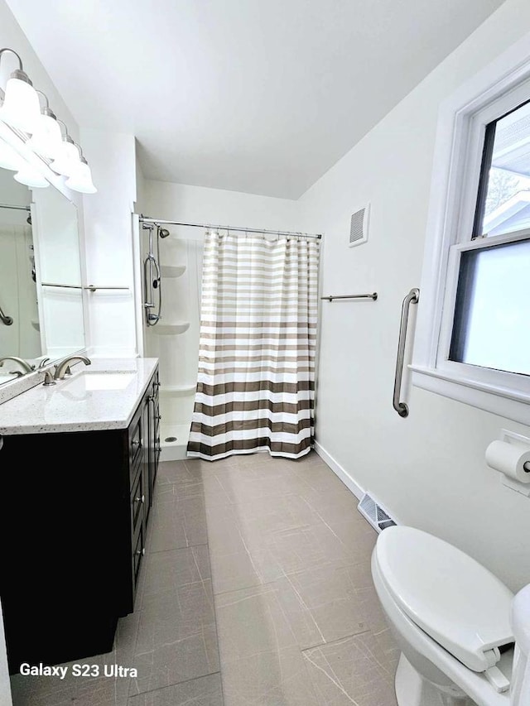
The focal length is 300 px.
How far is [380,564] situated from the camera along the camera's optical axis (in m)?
1.01

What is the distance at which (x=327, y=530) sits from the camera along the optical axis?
179 centimetres

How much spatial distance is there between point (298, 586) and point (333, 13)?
2.44 metres

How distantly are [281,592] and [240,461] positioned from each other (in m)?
1.19

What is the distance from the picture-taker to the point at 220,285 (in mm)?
2488

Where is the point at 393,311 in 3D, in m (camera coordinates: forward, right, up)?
(1.72, 0.73, 0.24)

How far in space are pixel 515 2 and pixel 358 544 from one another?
2426 millimetres

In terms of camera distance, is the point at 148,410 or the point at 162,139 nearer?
the point at 148,410

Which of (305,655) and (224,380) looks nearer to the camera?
(305,655)

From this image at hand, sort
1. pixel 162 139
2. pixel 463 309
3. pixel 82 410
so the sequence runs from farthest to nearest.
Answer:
pixel 162 139, pixel 463 309, pixel 82 410

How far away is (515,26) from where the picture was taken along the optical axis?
108cm

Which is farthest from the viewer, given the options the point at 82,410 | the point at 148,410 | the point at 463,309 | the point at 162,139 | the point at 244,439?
the point at 244,439

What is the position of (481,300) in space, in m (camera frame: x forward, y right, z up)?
(1.30, 0.93, 0.22)

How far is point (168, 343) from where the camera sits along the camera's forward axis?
2.91 m

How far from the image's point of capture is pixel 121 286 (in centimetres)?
216

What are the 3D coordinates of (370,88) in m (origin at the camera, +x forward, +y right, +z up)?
(1.54, 0.54, 1.35)

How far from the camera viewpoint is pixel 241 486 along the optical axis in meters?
2.20

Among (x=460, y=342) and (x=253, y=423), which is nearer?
(x=460, y=342)

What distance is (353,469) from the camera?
2.18 meters

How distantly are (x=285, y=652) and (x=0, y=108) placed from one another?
2308 millimetres

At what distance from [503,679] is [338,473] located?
1624mm

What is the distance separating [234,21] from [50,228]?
4.19 ft

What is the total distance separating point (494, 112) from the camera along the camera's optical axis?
1.19m
